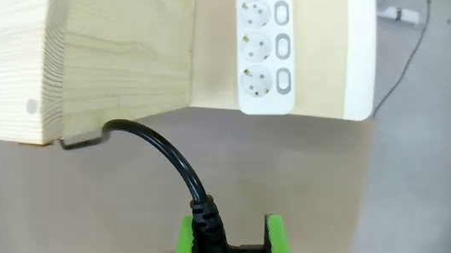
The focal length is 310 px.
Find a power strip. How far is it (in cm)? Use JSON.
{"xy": [265, 58], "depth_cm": 35.5}
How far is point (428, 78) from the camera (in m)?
1.213
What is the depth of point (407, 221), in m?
1.349
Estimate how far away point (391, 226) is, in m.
1.366
